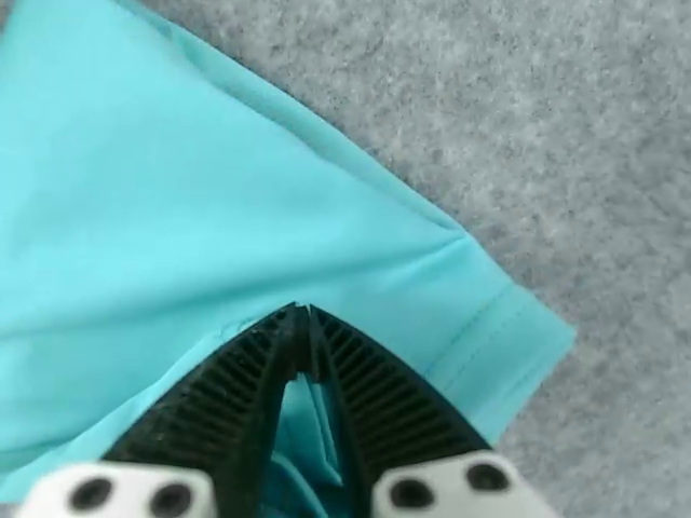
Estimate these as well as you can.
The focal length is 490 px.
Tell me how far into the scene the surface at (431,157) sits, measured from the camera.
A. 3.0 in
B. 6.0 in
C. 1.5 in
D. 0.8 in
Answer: B.
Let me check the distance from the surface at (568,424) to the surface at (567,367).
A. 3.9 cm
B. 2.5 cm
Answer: B.
